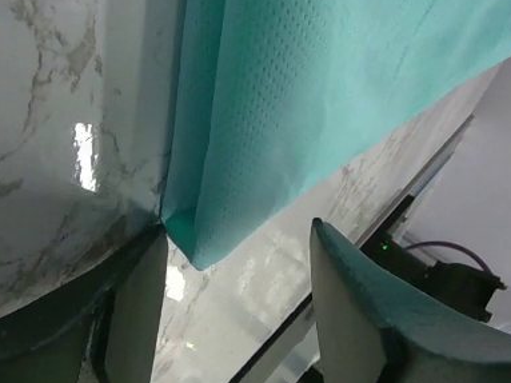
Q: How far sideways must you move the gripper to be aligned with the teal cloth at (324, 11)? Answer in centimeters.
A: My estimate is 1.7 cm to the right.
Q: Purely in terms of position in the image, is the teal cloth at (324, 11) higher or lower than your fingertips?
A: The teal cloth at (324, 11) is higher in the image.
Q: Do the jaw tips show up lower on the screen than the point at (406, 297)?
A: No.
